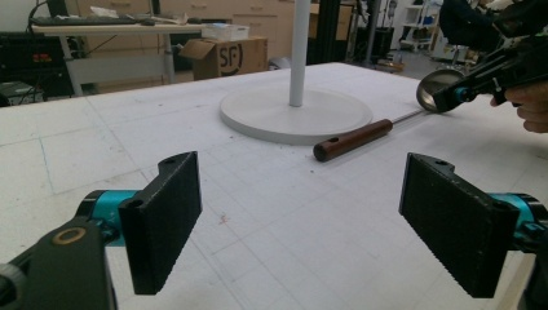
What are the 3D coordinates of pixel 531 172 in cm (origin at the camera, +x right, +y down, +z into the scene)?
(26.7, 1.8, 28.9)

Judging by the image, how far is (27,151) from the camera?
0.276 m

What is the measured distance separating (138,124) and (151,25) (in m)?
1.411

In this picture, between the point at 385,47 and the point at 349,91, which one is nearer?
the point at 349,91

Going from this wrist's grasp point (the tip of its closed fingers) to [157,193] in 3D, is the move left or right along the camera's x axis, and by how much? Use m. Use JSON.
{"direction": "left", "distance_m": 0.040}

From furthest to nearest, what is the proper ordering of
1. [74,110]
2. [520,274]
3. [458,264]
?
[74,110]
[520,274]
[458,264]

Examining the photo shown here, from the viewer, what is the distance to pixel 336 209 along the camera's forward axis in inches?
8.60

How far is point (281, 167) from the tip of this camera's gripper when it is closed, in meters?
0.157

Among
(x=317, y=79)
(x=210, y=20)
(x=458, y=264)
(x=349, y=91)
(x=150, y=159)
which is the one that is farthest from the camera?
(x=210, y=20)

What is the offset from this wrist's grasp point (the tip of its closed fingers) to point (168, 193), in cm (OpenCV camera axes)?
(-4.0, 0.3, -3.3)

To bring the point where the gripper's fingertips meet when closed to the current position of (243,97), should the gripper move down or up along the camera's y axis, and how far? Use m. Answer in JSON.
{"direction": "up", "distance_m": 0.093}

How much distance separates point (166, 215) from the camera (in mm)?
78

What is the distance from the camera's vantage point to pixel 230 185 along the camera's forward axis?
0.791 feet

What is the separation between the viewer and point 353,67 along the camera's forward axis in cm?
70.5

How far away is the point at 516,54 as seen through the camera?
0.973 feet

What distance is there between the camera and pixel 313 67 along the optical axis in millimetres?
672

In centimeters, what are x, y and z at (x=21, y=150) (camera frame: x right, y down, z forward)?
(-25.2, -0.5, 27.7)

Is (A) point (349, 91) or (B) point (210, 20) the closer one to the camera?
(A) point (349, 91)

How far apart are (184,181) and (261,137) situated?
23.0 cm

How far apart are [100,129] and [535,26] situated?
18.79 inches

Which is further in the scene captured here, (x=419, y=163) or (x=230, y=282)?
(x=230, y=282)

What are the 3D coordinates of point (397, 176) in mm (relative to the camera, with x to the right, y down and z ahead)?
(117, 20, 266)

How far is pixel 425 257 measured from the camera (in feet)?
0.592

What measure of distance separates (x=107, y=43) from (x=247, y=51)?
1137 millimetres

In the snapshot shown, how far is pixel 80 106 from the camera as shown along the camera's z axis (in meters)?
0.390

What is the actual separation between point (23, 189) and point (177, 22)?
165.3 cm

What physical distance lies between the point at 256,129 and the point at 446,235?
0.254 m
